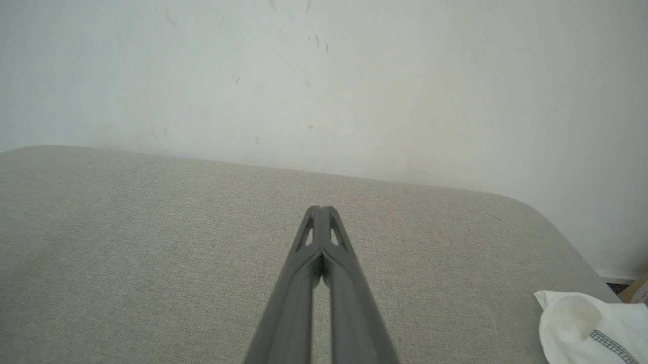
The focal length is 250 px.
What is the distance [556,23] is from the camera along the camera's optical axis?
384mm

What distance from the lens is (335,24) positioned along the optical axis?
0.431 meters

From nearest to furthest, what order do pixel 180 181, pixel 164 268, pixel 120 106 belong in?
pixel 164 268 < pixel 180 181 < pixel 120 106

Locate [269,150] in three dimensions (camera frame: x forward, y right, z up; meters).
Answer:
(0.608, -0.130, 0.075)

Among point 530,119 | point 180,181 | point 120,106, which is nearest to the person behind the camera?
point 180,181

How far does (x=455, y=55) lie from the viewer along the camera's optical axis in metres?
0.433

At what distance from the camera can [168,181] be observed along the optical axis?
1.270 feet

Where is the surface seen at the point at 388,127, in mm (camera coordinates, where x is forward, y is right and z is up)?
(531, 139, 116)

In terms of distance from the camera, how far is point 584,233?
2.039 feet

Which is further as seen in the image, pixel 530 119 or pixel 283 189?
pixel 530 119

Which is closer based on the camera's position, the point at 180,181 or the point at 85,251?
the point at 85,251

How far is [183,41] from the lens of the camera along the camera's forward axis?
48.5 centimetres

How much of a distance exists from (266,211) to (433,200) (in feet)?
0.881

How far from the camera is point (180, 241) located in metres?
0.284

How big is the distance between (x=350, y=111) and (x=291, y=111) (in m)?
0.128

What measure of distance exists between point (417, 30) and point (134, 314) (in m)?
0.539

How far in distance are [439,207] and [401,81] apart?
0.811ft

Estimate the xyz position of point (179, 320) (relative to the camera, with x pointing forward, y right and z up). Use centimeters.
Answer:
(21.3, -12.3, -12.1)

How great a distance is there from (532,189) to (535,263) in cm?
34.8

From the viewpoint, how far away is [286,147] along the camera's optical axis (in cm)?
59.6

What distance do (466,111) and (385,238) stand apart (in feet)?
1.121

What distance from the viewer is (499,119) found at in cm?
48.9

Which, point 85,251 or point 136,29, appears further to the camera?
point 136,29
